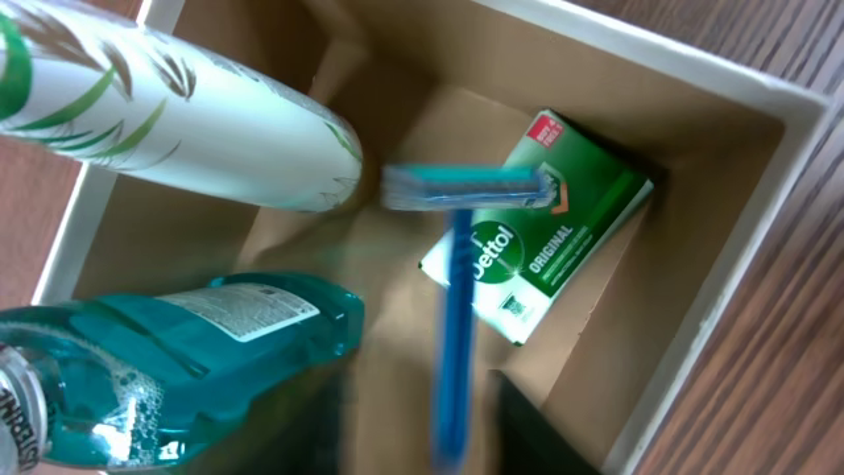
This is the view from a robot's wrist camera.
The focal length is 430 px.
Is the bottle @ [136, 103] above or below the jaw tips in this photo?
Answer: The bottle @ [136, 103] appears above the jaw tips in the photo.
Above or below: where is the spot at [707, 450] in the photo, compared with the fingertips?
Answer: The spot at [707, 450] appears below the fingertips in the photo.
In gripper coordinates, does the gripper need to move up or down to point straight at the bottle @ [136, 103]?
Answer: Shift up.
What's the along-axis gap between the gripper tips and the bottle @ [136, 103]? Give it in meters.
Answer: 0.006 m or so.
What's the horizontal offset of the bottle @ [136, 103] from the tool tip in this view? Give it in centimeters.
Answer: Best guess: 4.9 cm to the left.
